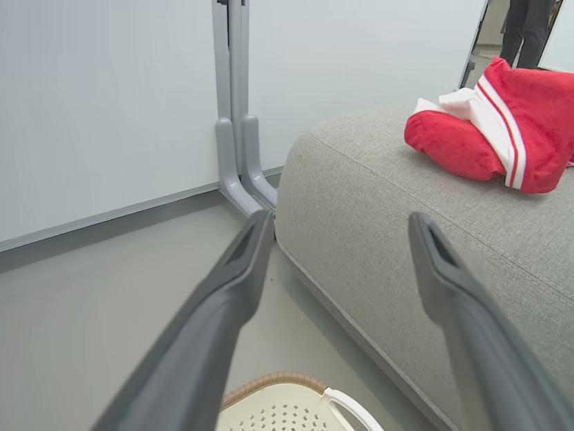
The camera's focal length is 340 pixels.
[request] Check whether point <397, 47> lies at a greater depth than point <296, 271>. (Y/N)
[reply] Y
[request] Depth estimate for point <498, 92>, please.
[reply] 351 millimetres
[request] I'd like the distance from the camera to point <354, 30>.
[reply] 851 millimetres
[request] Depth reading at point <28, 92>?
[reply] 555 millimetres
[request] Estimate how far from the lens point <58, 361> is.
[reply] 555 millimetres
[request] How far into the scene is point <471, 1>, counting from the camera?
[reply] 1072 millimetres
